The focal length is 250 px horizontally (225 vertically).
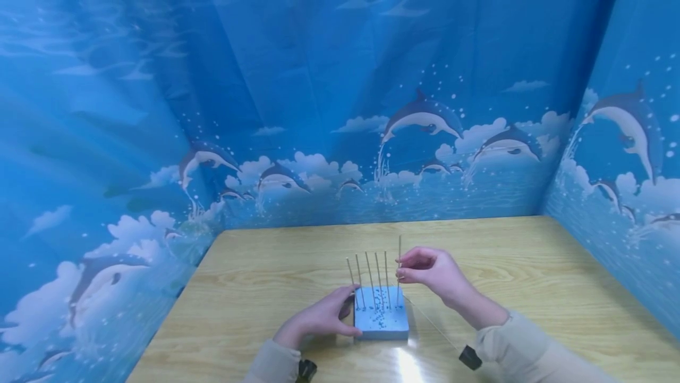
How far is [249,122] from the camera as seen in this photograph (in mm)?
619

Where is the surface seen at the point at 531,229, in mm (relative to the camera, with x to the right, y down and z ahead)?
(525, 115, 692)

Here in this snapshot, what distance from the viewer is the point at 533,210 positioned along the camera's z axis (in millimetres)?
739

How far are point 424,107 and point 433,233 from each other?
376 millimetres

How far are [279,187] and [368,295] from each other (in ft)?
1.27

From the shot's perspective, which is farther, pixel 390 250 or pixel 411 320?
pixel 390 250

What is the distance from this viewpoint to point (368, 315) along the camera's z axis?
490 mm

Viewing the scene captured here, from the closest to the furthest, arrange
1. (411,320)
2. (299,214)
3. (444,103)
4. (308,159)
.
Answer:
1. (411,320)
2. (444,103)
3. (308,159)
4. (299,214)

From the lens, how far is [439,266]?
1.305 feet

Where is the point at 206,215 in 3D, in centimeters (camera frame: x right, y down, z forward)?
(-37.3, 7.3, 69.9)

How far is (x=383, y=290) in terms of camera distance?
0.54 metres

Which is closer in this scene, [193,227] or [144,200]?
[144,200]

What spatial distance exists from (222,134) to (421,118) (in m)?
0.50

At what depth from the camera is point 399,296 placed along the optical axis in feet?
1.68

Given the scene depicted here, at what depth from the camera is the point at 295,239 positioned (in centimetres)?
74.4

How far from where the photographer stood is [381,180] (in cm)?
67.8

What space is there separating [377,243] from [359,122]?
36.1 centimetres

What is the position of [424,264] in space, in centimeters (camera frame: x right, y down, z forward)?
(14.8, 14.3, 44.6)

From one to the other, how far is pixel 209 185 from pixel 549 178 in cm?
93.5

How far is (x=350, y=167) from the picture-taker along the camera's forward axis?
66.1 centimetres

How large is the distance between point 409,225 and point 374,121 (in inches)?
14.20

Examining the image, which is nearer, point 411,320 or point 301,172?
point 411,320

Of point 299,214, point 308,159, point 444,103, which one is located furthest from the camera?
point 299,214
